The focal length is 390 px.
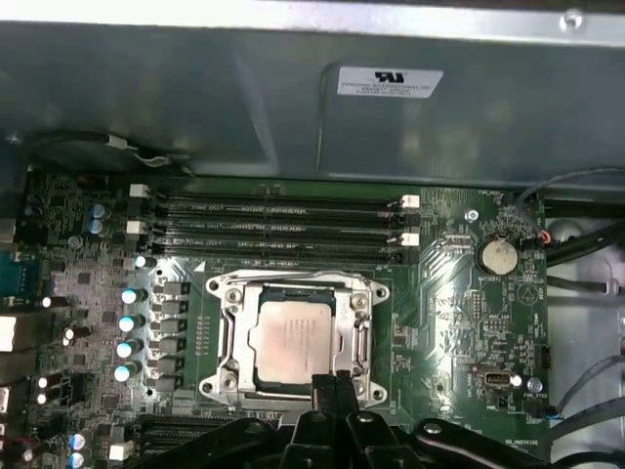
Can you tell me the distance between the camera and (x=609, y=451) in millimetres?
223

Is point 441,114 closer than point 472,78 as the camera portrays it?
No

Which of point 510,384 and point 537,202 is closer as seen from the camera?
point 510,384

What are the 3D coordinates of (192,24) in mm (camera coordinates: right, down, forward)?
(-24, -43, 77)

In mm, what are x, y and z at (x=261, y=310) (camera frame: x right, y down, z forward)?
(-27, 39, 211)

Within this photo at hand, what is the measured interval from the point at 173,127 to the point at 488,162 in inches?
5.82

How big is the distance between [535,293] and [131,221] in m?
0.229

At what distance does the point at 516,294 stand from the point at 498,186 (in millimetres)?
63

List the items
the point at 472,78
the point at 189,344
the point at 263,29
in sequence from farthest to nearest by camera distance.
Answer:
the point at 189,344, the point at 472,78, the point at 263,29

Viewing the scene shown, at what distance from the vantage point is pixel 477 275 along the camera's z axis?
0.728 feet

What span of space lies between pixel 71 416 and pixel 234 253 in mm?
126

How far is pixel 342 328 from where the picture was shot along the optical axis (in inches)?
8.26

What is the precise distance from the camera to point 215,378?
211 mm

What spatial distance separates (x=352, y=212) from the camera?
0.730 ft

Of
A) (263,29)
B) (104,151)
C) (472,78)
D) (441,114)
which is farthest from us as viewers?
(104,151)

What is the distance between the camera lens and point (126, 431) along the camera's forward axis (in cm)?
19.4

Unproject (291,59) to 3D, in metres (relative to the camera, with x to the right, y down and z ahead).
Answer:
(-0.005, -0.050, 0.107)

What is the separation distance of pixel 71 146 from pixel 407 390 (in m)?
0.211

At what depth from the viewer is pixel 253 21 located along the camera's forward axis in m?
0.077

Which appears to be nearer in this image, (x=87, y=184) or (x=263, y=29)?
(x=263, y=29)

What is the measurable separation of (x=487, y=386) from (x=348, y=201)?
12.9 cm

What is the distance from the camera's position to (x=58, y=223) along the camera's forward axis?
222 mm

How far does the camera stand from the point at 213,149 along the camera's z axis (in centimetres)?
19.1
